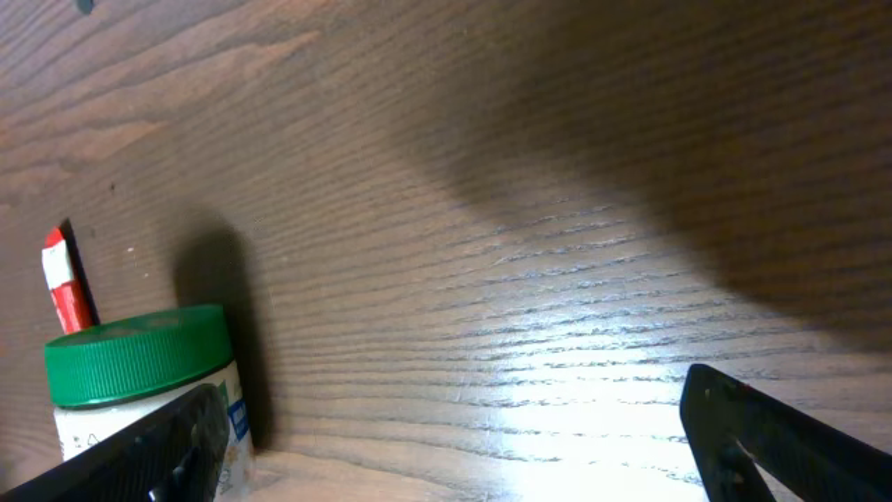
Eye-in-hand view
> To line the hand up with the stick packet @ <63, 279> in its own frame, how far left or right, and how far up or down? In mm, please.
left: 232mm, down: 59mm
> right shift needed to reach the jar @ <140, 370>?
no
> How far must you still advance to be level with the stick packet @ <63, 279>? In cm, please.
16.8cm
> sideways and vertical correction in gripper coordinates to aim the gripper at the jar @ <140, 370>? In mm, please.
left: 114mm, down: 41mm
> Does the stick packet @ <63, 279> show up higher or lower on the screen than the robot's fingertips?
higher
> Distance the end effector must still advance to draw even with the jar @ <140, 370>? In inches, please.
2.5in
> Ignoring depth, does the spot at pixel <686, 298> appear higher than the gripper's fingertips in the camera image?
yes
